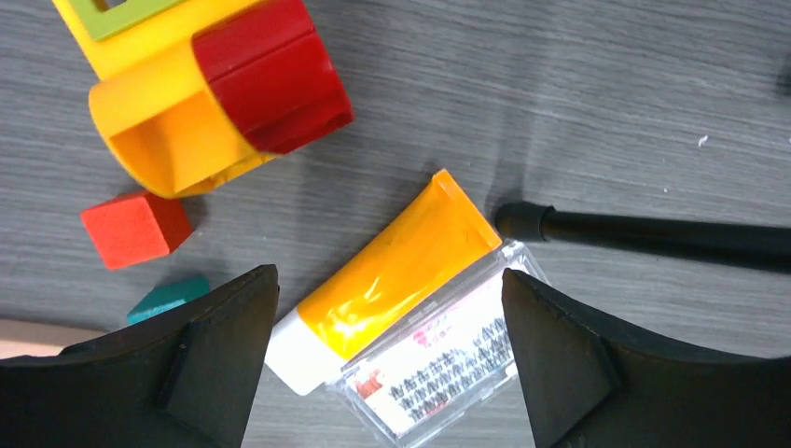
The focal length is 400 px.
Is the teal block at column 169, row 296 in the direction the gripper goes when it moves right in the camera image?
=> No.
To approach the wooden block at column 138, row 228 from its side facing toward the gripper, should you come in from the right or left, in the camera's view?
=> Right.
